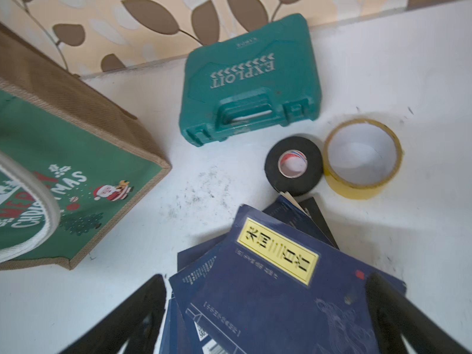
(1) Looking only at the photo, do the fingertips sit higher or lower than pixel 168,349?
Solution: higher
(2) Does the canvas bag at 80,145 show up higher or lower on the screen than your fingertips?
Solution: higher
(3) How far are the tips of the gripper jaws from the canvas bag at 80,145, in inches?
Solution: 12.5 inches
